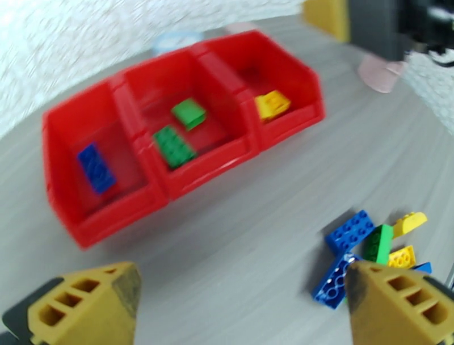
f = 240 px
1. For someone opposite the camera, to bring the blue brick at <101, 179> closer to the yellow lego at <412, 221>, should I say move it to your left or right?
left
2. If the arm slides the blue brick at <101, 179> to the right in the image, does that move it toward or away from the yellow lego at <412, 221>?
toward
